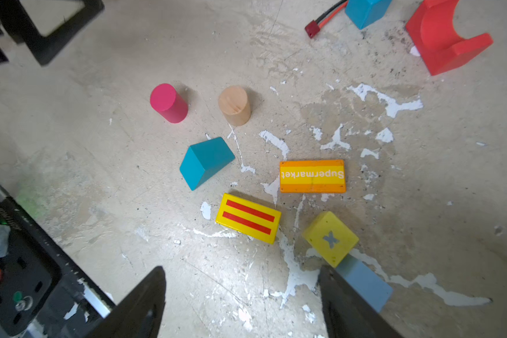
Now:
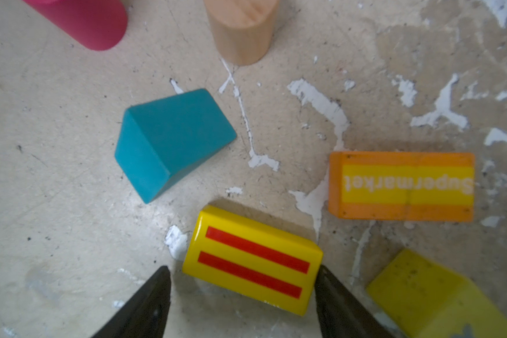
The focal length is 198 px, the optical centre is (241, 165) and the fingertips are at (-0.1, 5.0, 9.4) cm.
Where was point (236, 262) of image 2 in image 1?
[240, 216]
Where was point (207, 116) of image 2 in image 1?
[221, 148]
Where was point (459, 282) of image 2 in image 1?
[326, 213]
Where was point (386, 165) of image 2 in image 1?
[300, 166]
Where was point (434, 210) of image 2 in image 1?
[325, 186]
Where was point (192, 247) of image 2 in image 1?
[220, 209]
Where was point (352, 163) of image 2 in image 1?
[285, 165]
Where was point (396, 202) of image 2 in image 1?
[306, 183]
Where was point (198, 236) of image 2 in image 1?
[222, 204]
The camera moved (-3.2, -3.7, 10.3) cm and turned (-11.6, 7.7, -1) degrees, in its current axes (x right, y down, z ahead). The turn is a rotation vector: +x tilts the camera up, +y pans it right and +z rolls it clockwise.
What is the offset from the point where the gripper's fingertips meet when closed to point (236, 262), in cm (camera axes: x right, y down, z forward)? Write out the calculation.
Same point in image 1: (240, 216)
Lens distortion: small
Without the rotation = (240, 216) rotated by (11.6, -7.7, 1) degrees = (213, 175)
Parallax in y = 175 − 262 = -87 px
Pixels from centre = 175 − 165 = 10 px
Depth = (focal length × move down − pixels from centre × move ahead) / parallax = (198 × (-3.7) − 10 × 10.3) / (-87) = (-732.6 − 103) / (-87) = -835.6 / (-87) = 9.6 cm
Right of the camera ≈ -0.3 cm
Down from the camera ≈ 4.4 cm
Offset = (right, down, depth) − fingertips = (-0.3, 4.4, 9.6) − (-0.1, 5.0, 9.4) = (-0.2, -0.6, 0.2) cm
Would the fingertips close on that exact spot? yes
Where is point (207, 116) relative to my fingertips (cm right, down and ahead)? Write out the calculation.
Same point in image 1: (221, 148)
Lens distortion: small
Without the rotation = (221, 148) rotated by (11.6, -7.7, 1) degrees = (193, 105)
Parallax in x = 193 − 207 = -14 px
Pixels from centre = 193 − 241 = -48 px
Depth = (focal length × move right − pixels from centre × move ahead) / parallax = (198 × (-3.2) − (-48) × 10.3) / (-14) = (-633.6 − (-494.4)) / (-14) = -139.2 / (-14) = 9.9 cm
Right of the camera ≈ -1.7 cm
Down from the camera ≈ -2.3 cm
Offset = (right, down, depth) − fingertips = (-1.7, -2.3, 9.9) − (-0.1, 5.0, 9.4) = (-1.6, -7.3, 0.5) cm
Would the fingertips close on that exact spot? no
